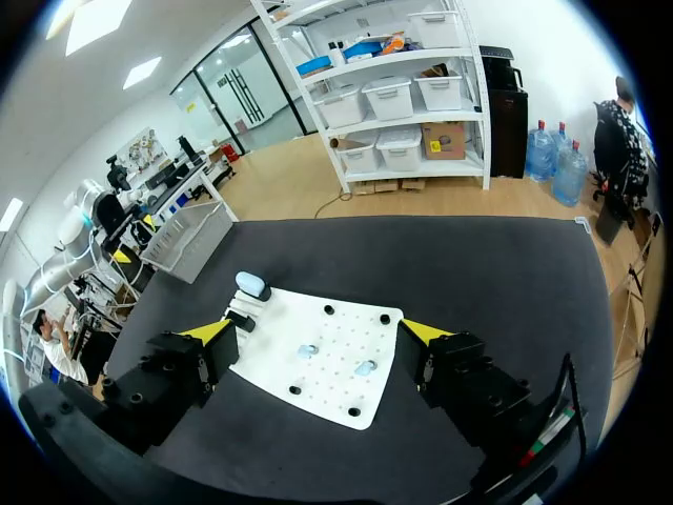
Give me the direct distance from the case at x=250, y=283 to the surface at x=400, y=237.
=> Straight line: 0.250 meters.
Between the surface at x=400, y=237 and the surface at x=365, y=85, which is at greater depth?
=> The surface at x=365, y=85.
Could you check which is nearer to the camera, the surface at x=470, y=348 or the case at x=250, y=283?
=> The surface at x=470, y=348 is in front.
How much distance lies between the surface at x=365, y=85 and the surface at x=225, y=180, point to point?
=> Roughly 3.043 meters in a straight line.
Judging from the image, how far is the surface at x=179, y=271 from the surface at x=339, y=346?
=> Around 0.422 meters.
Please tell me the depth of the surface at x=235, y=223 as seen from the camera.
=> It's about 0.603 meters away.
